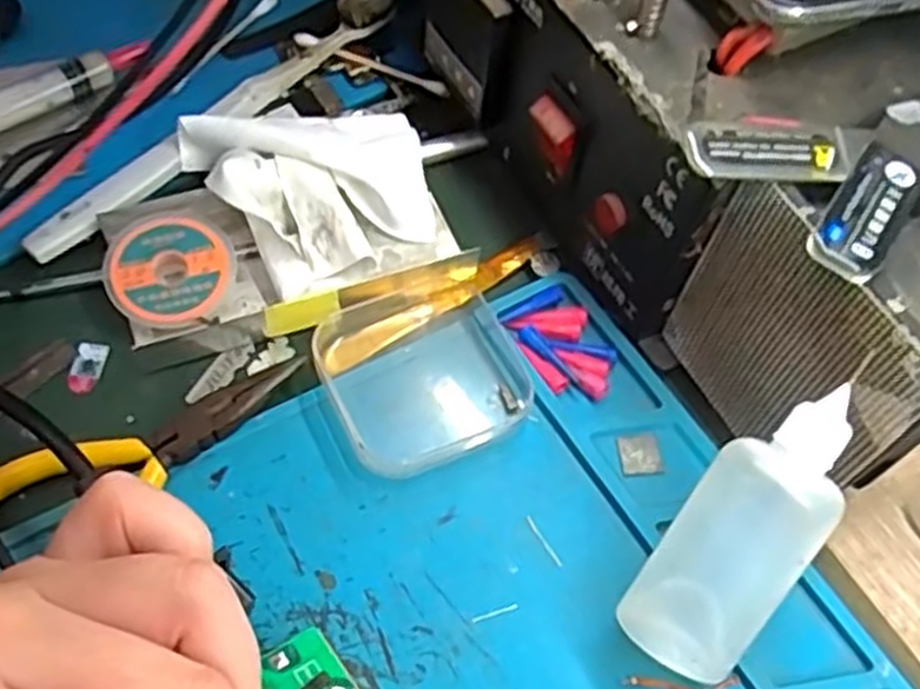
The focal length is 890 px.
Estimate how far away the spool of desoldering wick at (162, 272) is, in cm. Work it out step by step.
Endpoints: (103, 270), (236, 270)
Physical size ≈ 4.7 cm
Size in pixels = 236 − 103 = 133 px
Depth = focal length × physical size / size in pixels = 890 × 4.7 / 133 = 31.5 cm
